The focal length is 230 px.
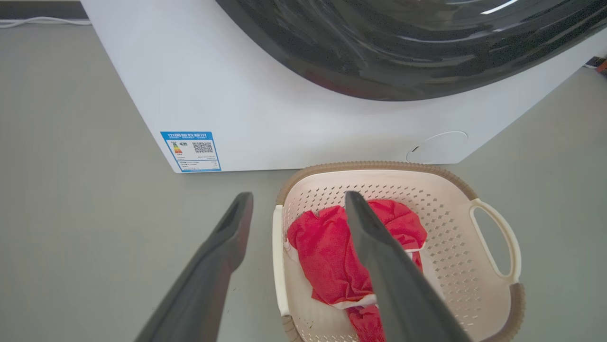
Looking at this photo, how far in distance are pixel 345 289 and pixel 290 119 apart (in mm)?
280

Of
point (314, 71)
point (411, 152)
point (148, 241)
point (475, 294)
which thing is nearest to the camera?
point (314, 71)

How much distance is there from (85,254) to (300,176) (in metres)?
0.385

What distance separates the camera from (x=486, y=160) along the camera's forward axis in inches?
25.07

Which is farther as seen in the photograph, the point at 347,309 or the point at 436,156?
the point at 436,156

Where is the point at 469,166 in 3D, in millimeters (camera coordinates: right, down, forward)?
(438, -33, 608)

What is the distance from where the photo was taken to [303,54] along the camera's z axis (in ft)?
0.840

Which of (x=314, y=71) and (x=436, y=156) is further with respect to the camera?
(x=436, y=156)

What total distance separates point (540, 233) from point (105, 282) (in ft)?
3.033

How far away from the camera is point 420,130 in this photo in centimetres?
42.9

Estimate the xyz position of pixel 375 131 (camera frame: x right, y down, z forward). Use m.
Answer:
(0.130, -0.086, 0.421)

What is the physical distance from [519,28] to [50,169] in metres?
0.778

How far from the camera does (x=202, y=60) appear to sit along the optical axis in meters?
0.255

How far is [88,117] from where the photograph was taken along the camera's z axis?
0.508m

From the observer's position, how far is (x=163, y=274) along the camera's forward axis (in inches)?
15.08

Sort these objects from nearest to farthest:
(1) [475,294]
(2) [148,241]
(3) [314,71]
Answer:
(3) [314,71] < (1) [475,294] < (2) [148,241]

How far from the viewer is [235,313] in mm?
372

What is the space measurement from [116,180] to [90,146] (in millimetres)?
109

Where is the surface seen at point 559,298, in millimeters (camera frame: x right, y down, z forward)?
(560, 261, 474)

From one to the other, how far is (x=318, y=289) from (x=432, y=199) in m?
0.247

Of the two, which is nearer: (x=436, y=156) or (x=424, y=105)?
(x=424, y=105)

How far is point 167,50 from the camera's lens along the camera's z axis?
0.241 m

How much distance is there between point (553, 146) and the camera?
70.9 centimetres
